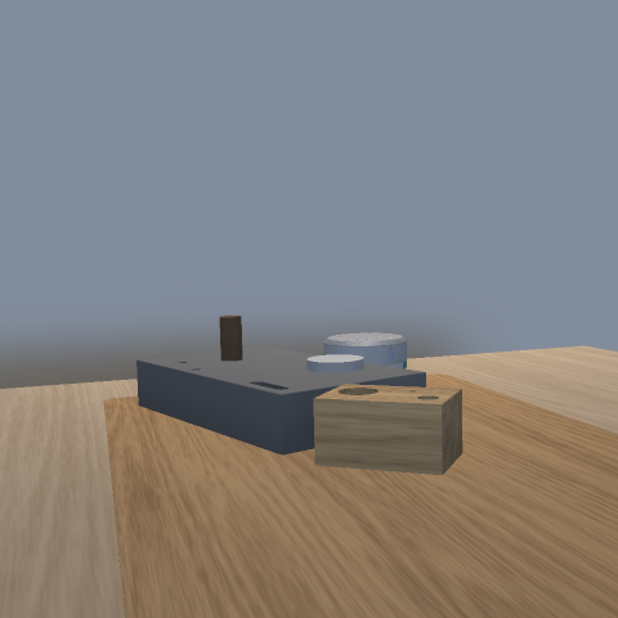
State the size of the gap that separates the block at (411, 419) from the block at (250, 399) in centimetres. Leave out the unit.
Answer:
0.7
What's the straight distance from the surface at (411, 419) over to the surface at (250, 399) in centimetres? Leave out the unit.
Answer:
12.4
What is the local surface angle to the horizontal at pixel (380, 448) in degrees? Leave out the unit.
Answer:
90
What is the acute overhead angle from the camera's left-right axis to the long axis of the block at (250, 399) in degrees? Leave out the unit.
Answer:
55
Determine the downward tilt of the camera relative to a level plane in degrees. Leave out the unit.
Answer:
4
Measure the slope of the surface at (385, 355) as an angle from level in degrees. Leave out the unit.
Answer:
90
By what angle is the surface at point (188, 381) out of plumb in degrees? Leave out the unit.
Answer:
0
